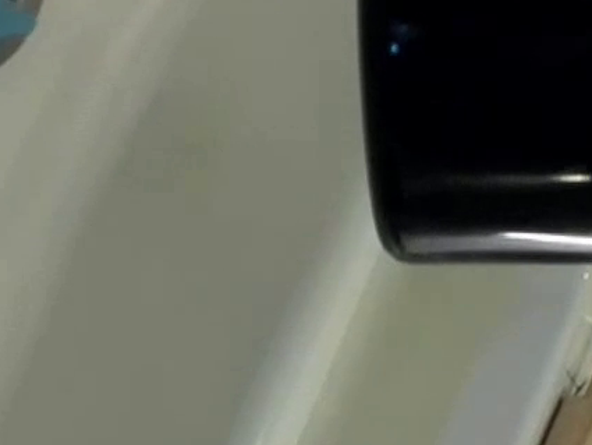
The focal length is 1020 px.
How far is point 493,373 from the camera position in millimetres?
889

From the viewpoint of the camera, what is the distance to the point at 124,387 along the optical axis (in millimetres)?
570

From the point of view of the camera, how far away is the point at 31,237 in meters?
0.599

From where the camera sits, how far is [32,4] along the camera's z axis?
0.574m

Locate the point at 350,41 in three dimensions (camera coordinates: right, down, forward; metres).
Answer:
(0.031, -0.099, 0.582)

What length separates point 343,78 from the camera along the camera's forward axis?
22.72 inches

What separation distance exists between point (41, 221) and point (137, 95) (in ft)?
0.284

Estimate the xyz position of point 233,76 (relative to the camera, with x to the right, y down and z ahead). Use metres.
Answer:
(-0.032, -0.081, 0.604)

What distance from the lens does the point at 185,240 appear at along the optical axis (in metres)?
0.586

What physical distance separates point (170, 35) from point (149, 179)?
8.3cm

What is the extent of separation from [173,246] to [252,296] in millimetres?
56

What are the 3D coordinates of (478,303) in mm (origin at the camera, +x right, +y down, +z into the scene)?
(159, 70, 890)

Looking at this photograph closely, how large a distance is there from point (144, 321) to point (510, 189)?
456 mm

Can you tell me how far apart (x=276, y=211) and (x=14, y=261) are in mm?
142

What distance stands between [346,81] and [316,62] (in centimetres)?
2.2

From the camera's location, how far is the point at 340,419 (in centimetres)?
83.6

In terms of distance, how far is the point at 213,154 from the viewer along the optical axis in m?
0.595

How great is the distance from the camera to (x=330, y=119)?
573 mm
